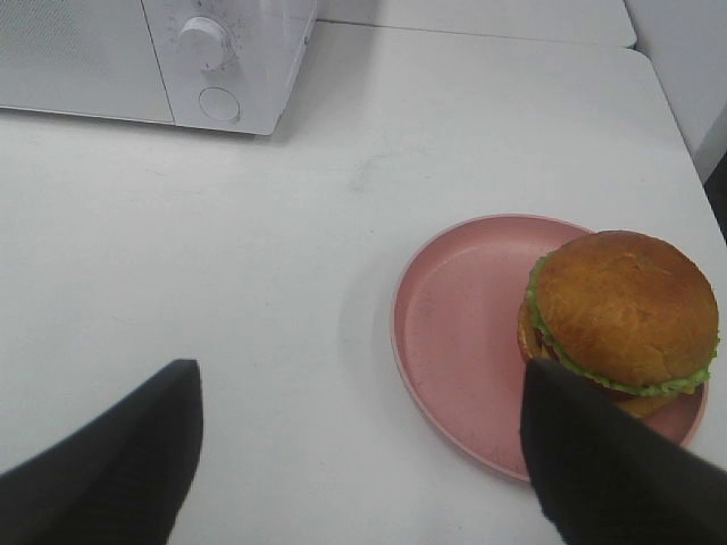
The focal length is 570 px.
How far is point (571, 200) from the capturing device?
1.645ft

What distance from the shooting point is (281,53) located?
1.670 ft

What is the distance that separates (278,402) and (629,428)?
0.999ft

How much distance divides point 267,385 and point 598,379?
0.670 ft

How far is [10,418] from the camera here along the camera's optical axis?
0.359 m

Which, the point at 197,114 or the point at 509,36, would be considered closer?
the point at 197,114

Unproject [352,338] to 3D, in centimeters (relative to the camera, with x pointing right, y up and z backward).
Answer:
(-0.8, -6.3, -40.2)

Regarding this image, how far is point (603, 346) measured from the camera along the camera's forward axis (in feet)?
1.021

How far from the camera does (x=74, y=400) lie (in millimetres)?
368

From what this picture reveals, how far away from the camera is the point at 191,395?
0.359 ft

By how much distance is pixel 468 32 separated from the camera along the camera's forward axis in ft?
2.229

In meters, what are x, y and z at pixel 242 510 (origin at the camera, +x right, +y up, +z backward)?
(-0.069, -0.149, -0.327)

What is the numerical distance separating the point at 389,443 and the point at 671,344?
17.1cm

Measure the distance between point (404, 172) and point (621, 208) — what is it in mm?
191

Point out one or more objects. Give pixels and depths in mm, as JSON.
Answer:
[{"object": "pink round plate", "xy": [454, 329], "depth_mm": 400}, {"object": "burger", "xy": [619, 312], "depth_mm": 308}]

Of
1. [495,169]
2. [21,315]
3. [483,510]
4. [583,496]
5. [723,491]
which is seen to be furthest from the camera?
[495,169]

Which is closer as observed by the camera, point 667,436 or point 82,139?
point 667,436

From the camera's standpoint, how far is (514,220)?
0.443 m
